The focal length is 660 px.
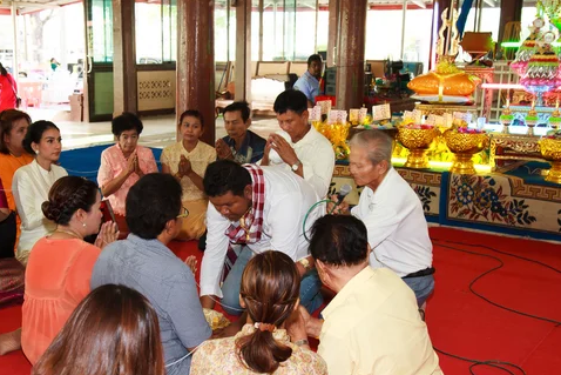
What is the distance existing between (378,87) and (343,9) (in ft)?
18.7

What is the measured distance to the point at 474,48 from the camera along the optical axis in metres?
6.05

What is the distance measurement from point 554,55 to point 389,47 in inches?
581

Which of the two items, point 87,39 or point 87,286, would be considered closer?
point 87,286

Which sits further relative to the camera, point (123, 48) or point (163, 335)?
point (123, 48)

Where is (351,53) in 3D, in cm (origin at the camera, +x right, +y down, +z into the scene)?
(76, -144, 715)

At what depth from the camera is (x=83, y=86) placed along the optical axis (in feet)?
40.0

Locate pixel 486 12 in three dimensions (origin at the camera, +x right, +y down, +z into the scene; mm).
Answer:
(5064, -4302, 16431)

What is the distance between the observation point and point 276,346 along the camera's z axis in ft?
4.85

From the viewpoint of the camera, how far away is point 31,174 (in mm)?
3484

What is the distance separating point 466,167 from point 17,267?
3.43 metres

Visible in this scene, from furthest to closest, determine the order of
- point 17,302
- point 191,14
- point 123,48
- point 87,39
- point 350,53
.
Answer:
point 87,39 > point 123,48 > point 350,53 > point 191,14 > point 17,302

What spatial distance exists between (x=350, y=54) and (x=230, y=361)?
19.7 feet

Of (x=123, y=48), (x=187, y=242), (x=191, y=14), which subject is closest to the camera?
(x=187, y=242)

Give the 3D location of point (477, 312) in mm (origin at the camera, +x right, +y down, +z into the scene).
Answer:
(1041, 659, 3518)

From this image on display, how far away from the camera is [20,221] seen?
3.75 metres

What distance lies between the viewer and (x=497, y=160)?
5367 mm

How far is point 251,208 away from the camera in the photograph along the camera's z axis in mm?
2741

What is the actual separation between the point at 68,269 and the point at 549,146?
3.80 meters

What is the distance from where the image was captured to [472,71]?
21.8ft

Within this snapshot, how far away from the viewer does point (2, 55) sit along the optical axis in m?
19.4

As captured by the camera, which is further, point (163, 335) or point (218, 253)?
point (218, 253)

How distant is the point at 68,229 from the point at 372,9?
17.8 metres
